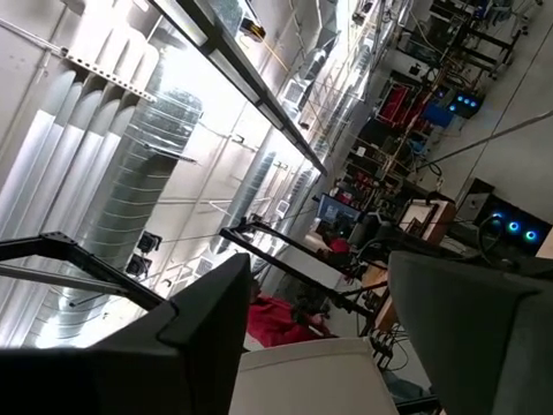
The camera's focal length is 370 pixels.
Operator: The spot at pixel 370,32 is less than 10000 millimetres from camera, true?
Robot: yes
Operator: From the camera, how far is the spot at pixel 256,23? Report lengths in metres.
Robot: The camera is 3.46 metres from the spot at pixel 256,23.
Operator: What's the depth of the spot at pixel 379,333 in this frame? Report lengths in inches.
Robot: It's about 82 inches away.
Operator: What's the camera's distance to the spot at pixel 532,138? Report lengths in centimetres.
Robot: Roughly 338 centimetres from the viewpoint.
